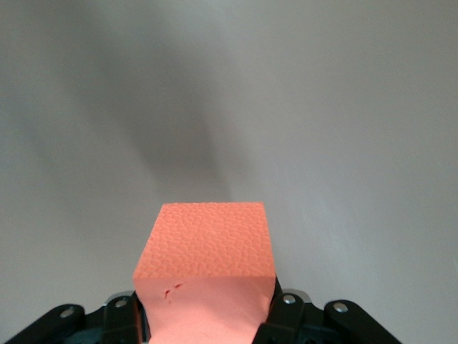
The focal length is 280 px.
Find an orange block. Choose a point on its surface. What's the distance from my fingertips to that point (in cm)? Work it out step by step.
Where the fingertips would meet: pixel (212, 274), depth ≈ 16.4 cm
Orange block: pixel (204, 275), depth ≈ 11.6 cm
Forward = object depth − fingertip depth = 11.6 − 16.4 = -4.8 cm
Right of the fingertips ≈ 0.0 cm
Down from the fingertips ≈ -1.7 cm
Distance = √(forward² + right² + down²) = √((-4.8)² + 0.0² + (-1.7)²) = 5.1 cm
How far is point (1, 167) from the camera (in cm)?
30.4
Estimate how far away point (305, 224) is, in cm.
29.1
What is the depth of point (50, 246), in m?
0.32
